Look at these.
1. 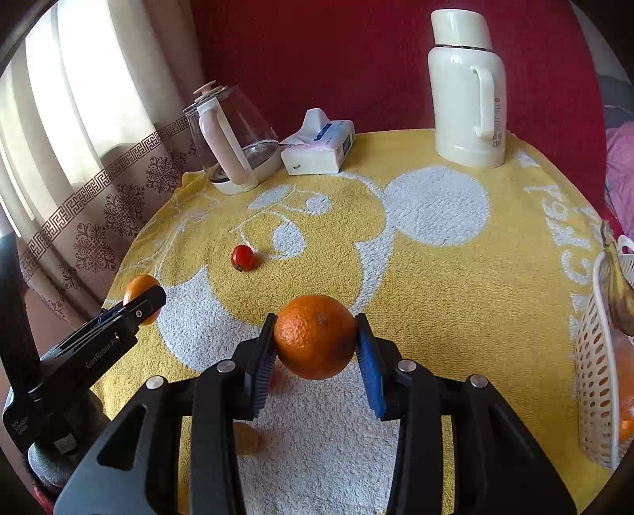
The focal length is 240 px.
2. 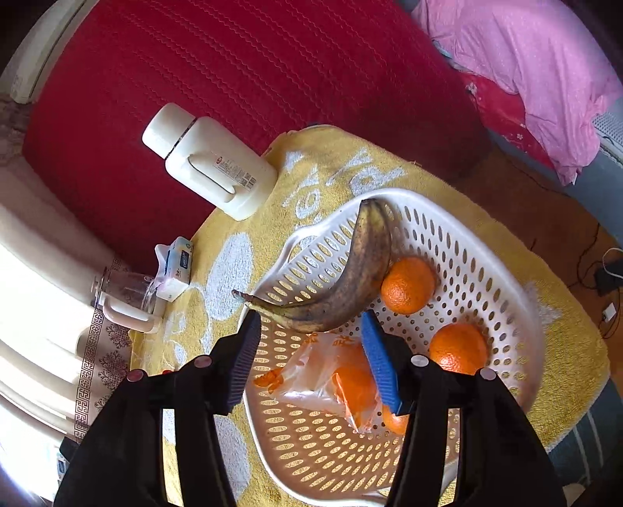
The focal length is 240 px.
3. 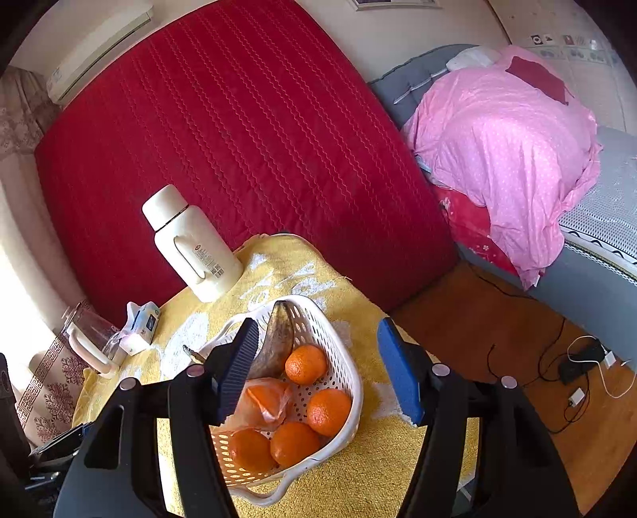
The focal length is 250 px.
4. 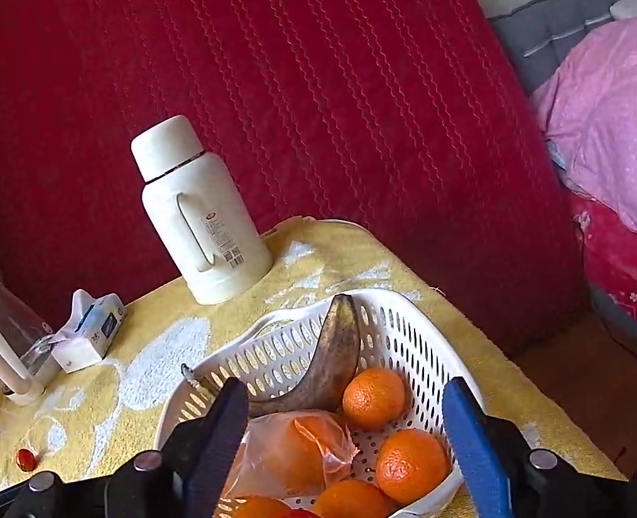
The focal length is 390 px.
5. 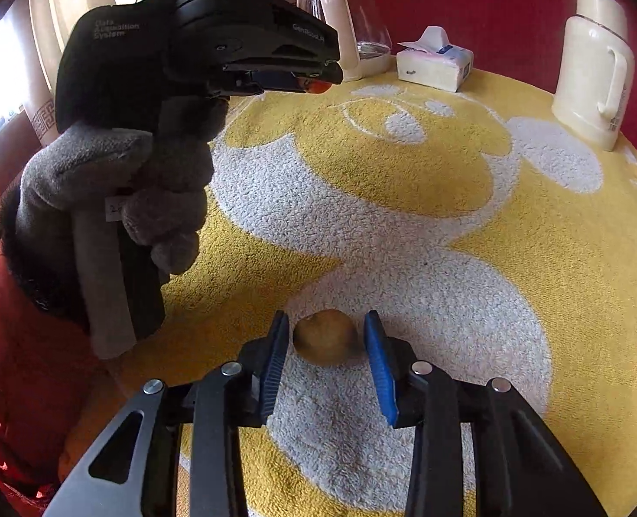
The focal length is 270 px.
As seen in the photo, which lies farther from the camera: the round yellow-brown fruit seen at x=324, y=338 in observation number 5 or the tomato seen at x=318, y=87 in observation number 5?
The tomato.

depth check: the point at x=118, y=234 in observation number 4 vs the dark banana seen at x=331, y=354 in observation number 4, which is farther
The point at x=118, y=234 in observation number 4.

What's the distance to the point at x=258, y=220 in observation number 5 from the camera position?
18.7 centimeters.

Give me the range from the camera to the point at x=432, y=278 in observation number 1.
19.2 centimeters.

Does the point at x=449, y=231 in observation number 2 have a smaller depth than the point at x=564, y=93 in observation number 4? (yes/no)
Yes.

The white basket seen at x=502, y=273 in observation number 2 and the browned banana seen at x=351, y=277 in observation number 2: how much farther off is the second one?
8.6 centimeters.

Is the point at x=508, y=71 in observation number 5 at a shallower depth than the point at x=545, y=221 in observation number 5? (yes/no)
No.

